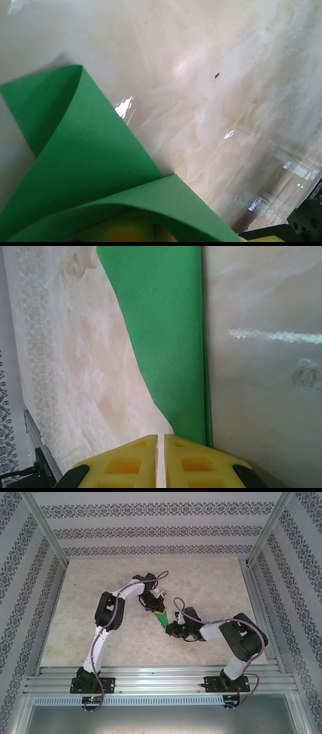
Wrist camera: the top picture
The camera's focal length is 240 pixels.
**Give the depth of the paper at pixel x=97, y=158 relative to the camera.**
0.060 m

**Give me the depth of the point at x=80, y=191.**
0.060 m

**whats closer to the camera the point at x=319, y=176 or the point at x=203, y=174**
the point at x=203, y=174

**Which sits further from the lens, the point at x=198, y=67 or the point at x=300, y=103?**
the point at x=300, y=103

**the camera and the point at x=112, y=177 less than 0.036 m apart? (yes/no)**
no

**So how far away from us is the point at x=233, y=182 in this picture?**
0.142 m

